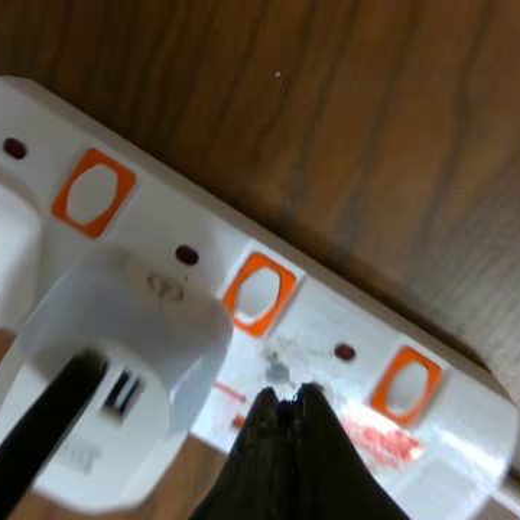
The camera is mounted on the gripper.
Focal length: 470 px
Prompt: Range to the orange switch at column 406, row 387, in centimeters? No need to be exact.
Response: 14cm or so.

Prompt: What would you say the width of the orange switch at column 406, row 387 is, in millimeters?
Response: Just about 16mm.

